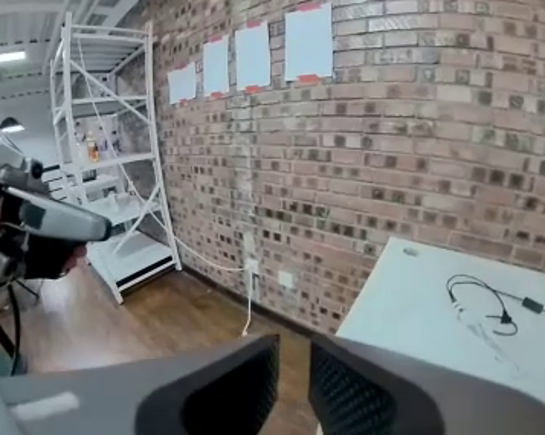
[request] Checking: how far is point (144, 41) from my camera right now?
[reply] 1356 mm
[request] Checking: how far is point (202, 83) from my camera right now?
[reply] 1201 mm
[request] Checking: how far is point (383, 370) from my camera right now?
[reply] 67 mm
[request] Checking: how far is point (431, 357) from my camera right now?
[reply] 332 mm
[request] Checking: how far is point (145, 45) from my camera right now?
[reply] 1364 mm
